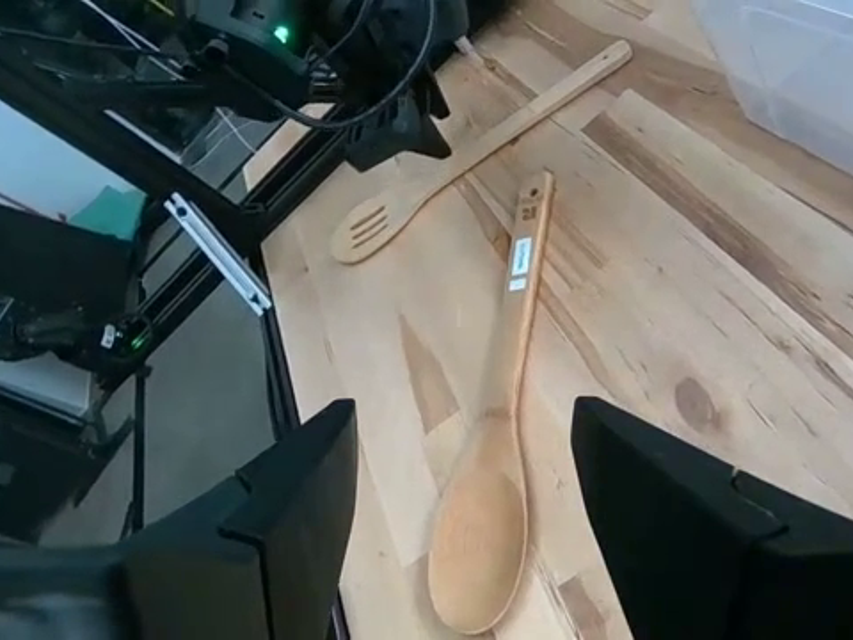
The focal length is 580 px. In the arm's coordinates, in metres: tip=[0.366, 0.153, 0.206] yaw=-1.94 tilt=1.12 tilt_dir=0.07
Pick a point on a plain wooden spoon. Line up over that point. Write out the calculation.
Plain wooden spoon: at (489, 480)
Going straight down, the gripper lands at: (776, 576)
Offset right in the image ≈ -0.129 m
Offset up in the image ≈ 0.066 m
Image right, in the arm's axes = (cos(yaw), sin(yaw)) = (cos(-1.94), sin(-1.94)) = (-0.361, -0.933)
Image up, in the arm's axes = (-sin(yaw), cos(yaw)) = (0.933, -0.361)
Move = offset right × image right + offset up × image up = -0.129 × (-0.361, -0.933) + 0.066 × (0.933, -0.361) = (0.108, 0.097) m
Goal = tip + move = (0.366, 0.153) + (0.108, 0.097) = (0.474, 0.250) m
Distance to move = √(0.108² + 0.097²) = 0.145 m
Lined up before moving (within 0.02 m)? 0.145 ≥ 0.02, so no
